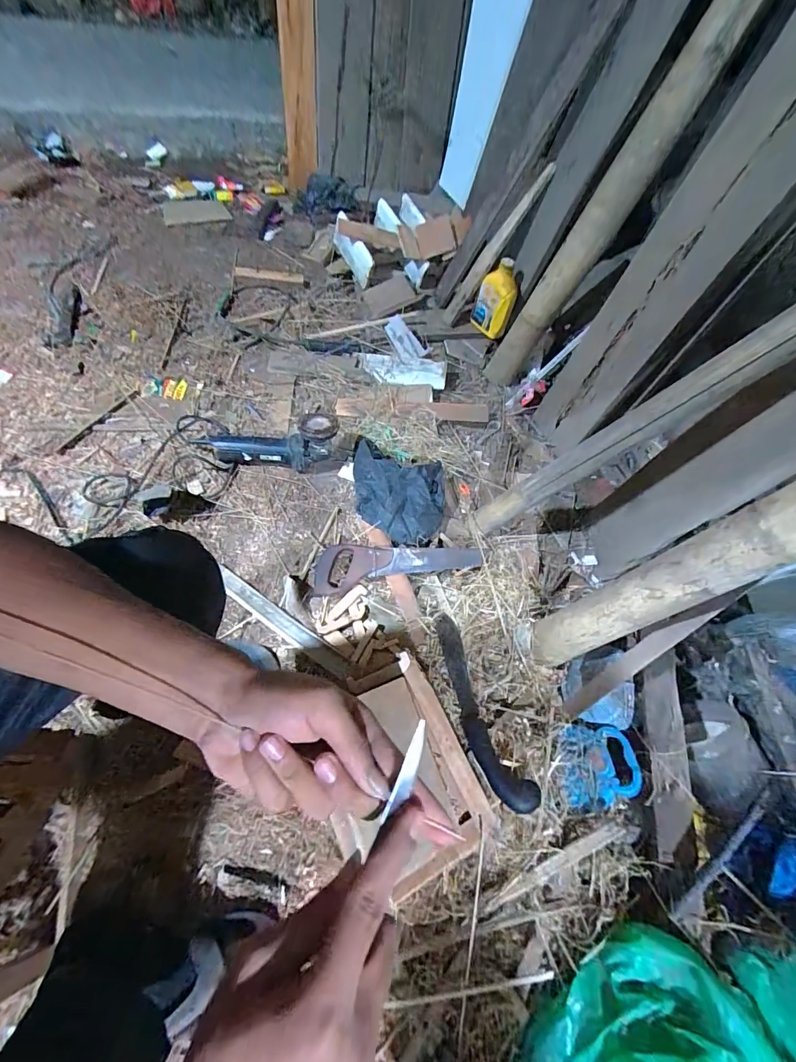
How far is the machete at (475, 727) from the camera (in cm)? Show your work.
Edges: (434, 623), (531, 814)
Actual span ≈ 36.2 cm
Span in the image = √((531 - 434)² + (814 - 623)²) = 214 px
Focal length ≈ 420 px
Depth = focal length × actual span / span in the image = 420 × 36.2 / 214 = 71.0 cm
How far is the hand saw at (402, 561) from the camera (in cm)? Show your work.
Edges: (313, 566), (481, 566)
Actual span ≈ 34.8 cm
Span in the image = 481 - 313 = 168 px
Depth = focal length × actual span / span in the image = 420 × 34.8 / 168 = 87.0 cm
